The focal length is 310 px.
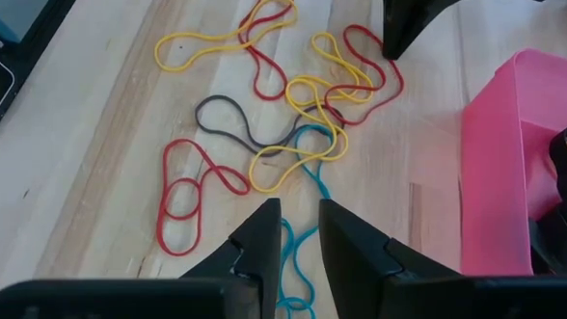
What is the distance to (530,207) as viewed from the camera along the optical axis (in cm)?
26.3

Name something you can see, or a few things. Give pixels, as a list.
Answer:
- teal band [301,235]

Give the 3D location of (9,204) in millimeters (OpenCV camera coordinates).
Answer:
(-185, 31, 206)

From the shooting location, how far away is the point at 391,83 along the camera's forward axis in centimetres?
29.5

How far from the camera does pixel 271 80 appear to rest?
276 millimetres

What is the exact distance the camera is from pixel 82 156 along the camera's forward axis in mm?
226

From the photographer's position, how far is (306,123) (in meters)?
0.26

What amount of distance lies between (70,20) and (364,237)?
31.5 cm

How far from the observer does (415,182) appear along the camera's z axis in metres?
0.26

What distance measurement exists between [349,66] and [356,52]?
21 mm

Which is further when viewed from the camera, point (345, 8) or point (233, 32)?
point (345, 8)

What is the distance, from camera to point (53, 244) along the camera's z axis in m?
0.20

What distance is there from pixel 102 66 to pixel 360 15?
0.25 meters

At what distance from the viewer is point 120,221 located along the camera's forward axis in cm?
21.3

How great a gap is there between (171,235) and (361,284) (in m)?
0.17

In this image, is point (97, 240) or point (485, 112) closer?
point (97, 240)

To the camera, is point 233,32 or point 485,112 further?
point 233,32

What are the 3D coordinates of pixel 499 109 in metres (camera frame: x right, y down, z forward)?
(0.162, -0.037, 0.236)
